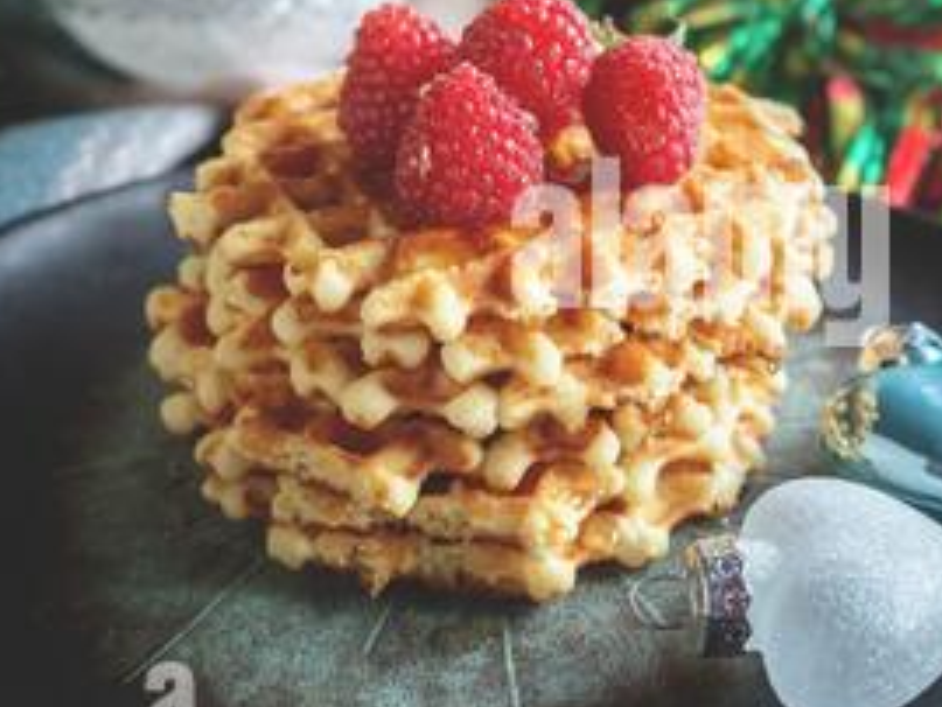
From the camera's viewpoint, is point [330, 5] closer in than the waffle at pixel [485, 351]? Answer yes or no.
No.

Is the red raspberry at pixel [467, 152] more than 800 mm from where the picture was taken? Answer yes or no.
No.

What is the depth value of point [775, 582]?
358 mm.

What's the distance to point [660, 582] from the camera position?
372 mm.

In this picture, how far from the camera is point [5, 621]?
357 mm.

Tell me the distance between the waffle at pixel [485, 351] and the red raspberry at pixel [467, 152].
28 mm.

